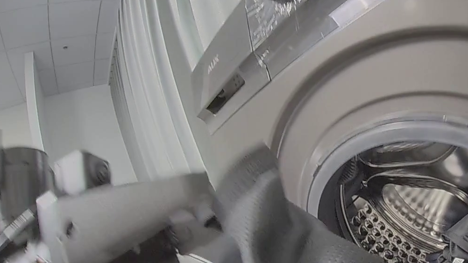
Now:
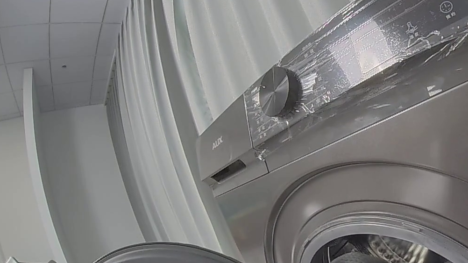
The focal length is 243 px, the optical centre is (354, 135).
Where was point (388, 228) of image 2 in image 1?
[423, 128]
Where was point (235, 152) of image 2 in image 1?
[233, 65]
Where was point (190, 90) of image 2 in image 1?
[192, 53]
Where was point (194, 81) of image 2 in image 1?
[196, 43]
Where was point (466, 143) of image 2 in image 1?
out of view
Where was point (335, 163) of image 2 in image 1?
[354, 46]
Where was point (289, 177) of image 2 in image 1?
[295, 81]
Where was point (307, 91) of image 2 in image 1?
out of view
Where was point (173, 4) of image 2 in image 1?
out of view
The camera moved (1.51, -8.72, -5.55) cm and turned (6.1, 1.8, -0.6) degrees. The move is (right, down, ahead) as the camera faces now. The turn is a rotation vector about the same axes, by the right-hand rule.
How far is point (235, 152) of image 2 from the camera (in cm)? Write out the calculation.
In image 1: (233, 65)
Lens distortion: too large to triangulate
Depth by eye ≈ 34.7 cm
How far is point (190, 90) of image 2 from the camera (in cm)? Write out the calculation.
In image 1: (192, 53)
Lens distortion: too large to triangulate
Depth by eye ≈ 125.1 cm
